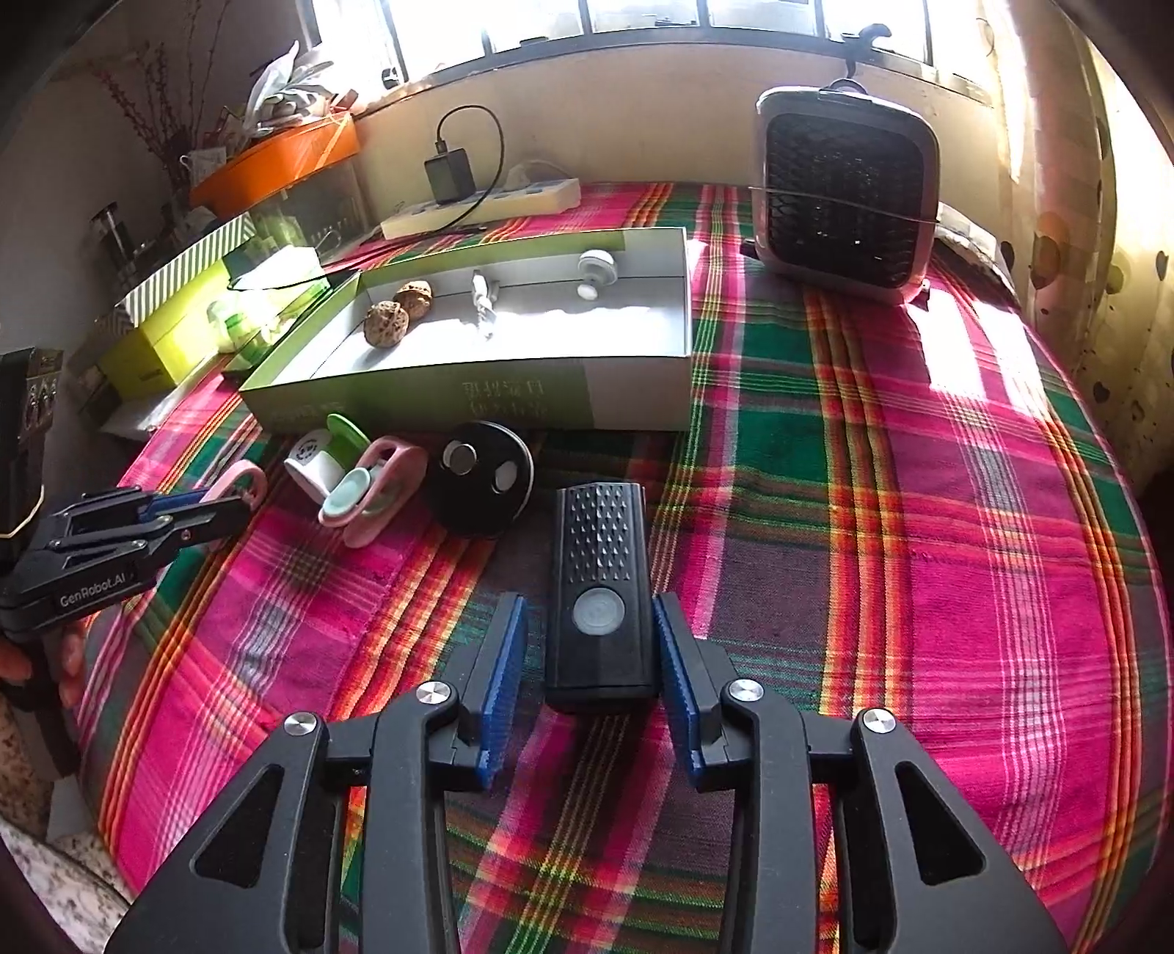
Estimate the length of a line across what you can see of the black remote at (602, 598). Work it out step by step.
Physical span ≈ 2.5 cm
Edge pixels: (550, 598), (650, 598)
Apparent span = 650 - 550 = 100 px
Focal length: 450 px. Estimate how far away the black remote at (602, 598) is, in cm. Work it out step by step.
Depth = focal length × physical span / apparent span = 450 × 2.5 / 100 = 11.2 cm
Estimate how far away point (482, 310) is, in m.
0.246
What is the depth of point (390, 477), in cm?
16.3
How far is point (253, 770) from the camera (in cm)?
4.8
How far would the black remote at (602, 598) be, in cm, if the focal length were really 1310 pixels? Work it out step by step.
Depth = focal length × physical span / apparent span = 1310 × 2.5 / 100 = 32.8 cm
